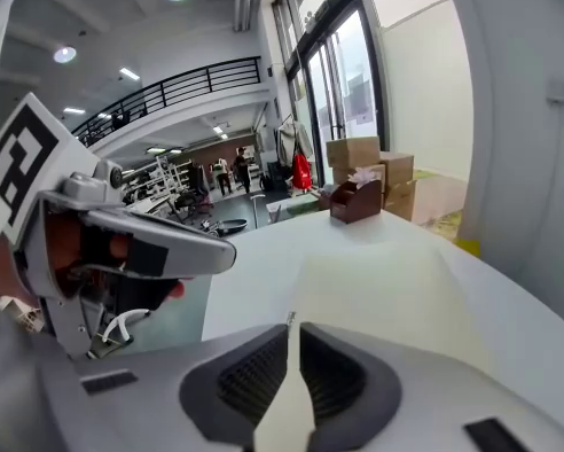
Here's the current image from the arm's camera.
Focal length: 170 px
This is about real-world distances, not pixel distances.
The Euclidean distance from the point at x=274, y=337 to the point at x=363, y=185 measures 0.521 m.
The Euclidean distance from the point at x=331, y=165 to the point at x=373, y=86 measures 1.078 m.
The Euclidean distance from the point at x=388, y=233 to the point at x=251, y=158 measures 5.585 m.
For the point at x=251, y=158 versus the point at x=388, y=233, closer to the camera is the point at x=388, y=233.
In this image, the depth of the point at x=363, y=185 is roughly 0.497 m.
